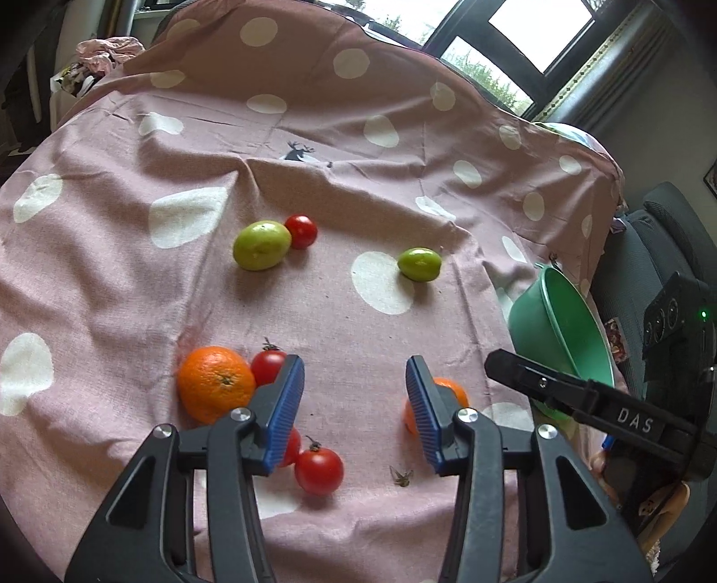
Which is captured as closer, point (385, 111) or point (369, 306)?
point (369, 306)

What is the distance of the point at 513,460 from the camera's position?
0.188ft

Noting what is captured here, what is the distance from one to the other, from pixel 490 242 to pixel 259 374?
410 mm

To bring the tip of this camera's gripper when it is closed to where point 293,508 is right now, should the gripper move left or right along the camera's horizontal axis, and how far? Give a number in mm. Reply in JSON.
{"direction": "left", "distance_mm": 37}

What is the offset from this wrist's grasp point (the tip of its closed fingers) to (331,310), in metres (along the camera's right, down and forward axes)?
(-0.021, -0.022, 0.084)

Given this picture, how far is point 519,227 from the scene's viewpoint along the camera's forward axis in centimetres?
52.0

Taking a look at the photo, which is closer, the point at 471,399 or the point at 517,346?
the point at 471,399

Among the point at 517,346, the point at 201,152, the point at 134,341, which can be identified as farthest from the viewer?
the point at 517,346

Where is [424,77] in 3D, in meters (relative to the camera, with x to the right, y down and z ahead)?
(0.131, -0.436, 0.417)

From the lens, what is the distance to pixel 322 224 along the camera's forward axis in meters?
0.26

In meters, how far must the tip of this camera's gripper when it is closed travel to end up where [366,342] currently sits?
0.08

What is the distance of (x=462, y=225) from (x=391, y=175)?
0.421 ft

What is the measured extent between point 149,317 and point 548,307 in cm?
32.7

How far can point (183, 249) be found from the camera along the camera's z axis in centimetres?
15.0

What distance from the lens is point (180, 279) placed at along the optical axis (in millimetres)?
136

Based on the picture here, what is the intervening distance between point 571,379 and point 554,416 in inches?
8.13

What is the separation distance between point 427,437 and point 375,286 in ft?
0.60

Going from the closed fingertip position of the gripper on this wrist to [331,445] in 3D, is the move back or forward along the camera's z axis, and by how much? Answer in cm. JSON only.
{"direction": "forward", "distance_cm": 2.5}

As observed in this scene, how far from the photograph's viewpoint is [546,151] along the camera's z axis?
1.701 ft

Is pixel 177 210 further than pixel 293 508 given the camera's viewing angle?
Yes

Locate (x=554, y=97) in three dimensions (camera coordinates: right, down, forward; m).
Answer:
(0.948, -0.950, 0.817)

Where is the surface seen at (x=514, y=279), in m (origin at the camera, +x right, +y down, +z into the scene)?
(0.235, -0.021, 0.370)

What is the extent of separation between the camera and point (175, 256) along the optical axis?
0.477 ft

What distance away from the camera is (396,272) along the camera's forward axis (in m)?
0.27

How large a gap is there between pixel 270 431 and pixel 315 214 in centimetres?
22.2

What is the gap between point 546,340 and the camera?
225 mm

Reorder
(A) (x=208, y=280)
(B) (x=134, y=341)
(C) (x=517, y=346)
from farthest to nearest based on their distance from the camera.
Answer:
1. (C) (x=517, y=346)
2. (A) (x=208, y=280)
3. (B) (x=134, y=341)
